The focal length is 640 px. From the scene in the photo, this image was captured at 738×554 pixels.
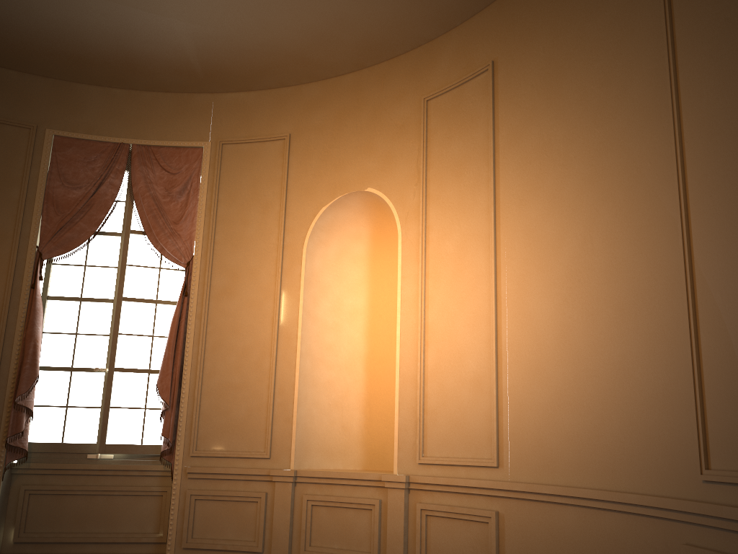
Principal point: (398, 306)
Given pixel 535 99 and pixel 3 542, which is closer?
pixel 535 99

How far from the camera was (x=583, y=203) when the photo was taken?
143 inches

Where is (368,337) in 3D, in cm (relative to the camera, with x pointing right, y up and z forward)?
(-26, -27, 548)

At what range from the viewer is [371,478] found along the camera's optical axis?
4.63 m

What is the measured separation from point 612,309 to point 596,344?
0.72 ft

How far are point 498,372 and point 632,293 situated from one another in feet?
3.78

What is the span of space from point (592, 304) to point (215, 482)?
3.37 meters

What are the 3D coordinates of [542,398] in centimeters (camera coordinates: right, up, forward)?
(84, -54, 375)

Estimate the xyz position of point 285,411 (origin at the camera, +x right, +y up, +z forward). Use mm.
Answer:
(-914, -845, 5149)

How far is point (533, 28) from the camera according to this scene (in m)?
4.26

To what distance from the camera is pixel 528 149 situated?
163 inches

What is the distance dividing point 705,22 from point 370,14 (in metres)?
2.75

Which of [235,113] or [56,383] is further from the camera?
[235,113]

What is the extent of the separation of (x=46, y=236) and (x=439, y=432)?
12.4 feet

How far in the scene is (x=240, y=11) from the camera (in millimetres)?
4832

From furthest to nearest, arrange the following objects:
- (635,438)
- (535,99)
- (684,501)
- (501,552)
(535,99) > (501,552) > (635,438) > (684,501)

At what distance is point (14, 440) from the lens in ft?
16.6

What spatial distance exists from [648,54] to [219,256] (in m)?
3.79

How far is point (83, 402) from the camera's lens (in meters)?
5.50

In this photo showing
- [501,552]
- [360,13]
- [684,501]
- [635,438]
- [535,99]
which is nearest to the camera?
[684,501]

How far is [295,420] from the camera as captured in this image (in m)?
5.09

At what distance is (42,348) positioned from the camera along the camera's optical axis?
5541 mm

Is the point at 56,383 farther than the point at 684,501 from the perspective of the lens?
Yes
